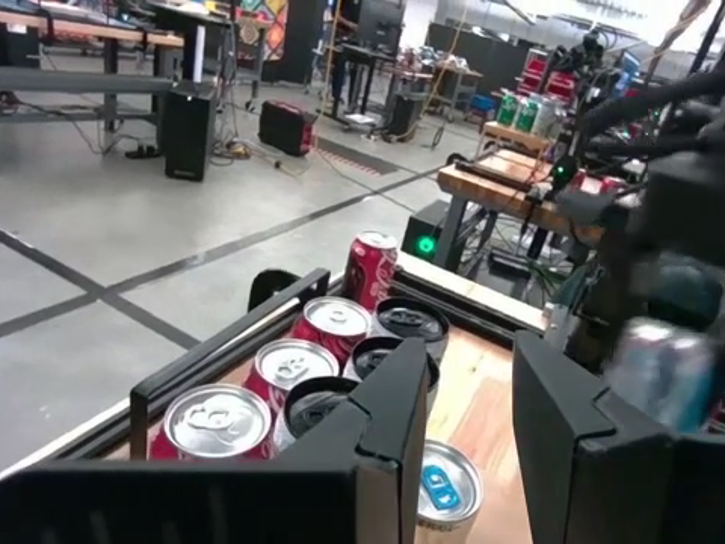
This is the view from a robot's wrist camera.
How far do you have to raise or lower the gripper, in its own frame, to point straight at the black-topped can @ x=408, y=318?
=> 9 cm down.
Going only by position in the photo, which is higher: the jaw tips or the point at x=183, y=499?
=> The jaw tips.
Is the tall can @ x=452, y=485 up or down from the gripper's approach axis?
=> Down.
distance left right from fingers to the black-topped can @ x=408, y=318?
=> 1 cm to the left.
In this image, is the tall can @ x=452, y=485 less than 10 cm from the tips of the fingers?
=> Nope.
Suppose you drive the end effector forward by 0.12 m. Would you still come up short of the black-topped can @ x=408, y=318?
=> Yep.
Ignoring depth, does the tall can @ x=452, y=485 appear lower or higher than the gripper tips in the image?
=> Lower.
